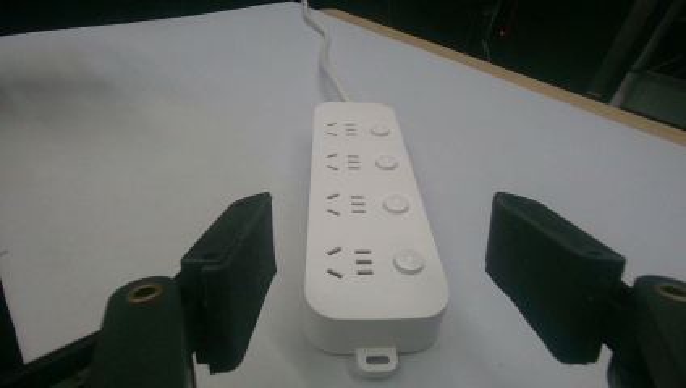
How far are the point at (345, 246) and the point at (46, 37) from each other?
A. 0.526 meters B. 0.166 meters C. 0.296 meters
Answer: A. 0.526 meters
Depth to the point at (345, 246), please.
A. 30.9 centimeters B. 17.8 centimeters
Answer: B. 17.8 centimeters
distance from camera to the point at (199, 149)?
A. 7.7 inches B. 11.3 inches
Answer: B. 11.3 inches
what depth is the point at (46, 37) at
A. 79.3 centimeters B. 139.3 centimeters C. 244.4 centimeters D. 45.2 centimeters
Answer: D. 45.2 centimeters
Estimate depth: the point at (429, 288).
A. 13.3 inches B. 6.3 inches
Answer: B. 6.3 inches
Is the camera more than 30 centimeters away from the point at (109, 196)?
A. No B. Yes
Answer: A. No
